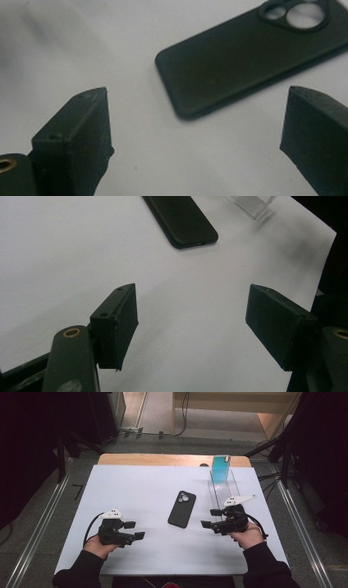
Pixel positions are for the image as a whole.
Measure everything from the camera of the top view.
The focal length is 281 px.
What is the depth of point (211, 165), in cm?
20.5
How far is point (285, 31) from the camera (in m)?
0.235
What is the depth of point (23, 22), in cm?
35.7
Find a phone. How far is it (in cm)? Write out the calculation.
Location: (259, 45)
Edge pixels: (166, 88), (346, 7)
Apparent span = √((346 − 166)² + (88 − 7)²) = 197 px
Physical span ≈ 16.5 cm
Depth = focal length × physical span / apparent span = 281 × 16.5 / 197 = 23.5 cm
